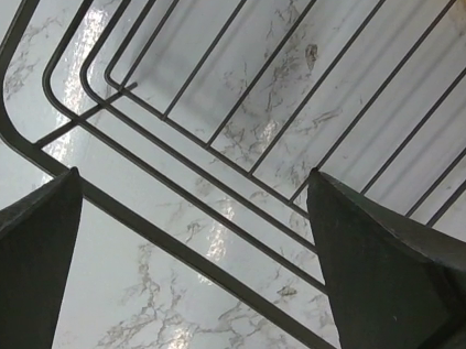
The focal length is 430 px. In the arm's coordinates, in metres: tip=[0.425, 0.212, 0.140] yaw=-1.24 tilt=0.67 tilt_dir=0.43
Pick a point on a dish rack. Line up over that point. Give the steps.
Dish rack: at (181, 89)
Where the gripper would land: (211, 117)
Error right in the picture ≈ -0.018 m
Error up in the picture ≈ 0.018 m
Picture right, in the arm's axes = (cos(yaw), sin(yaw)) = (cos(-1.24), sin(-1.24)) = (0.325, -0.946)
Picture up, in the arm's axes = (-sin(yaw), cos(yaw)) = (0.946, 0.325)
Move = error right × picture right + error up × picture up = -0.018 × (0.325, -0.946) + 0.018 × (0.946, 0.325) = (0.011, 0.023) m
New position = tip + move = (0.425, 0.212) + (0.011, 0.023) = (0.436, 0.235) m
Length of the move = √(0.011² + 0.023²) = 0.025 m
Lined up before the move (within 0.02 m)? 0.025 ≥ 0.02, so no
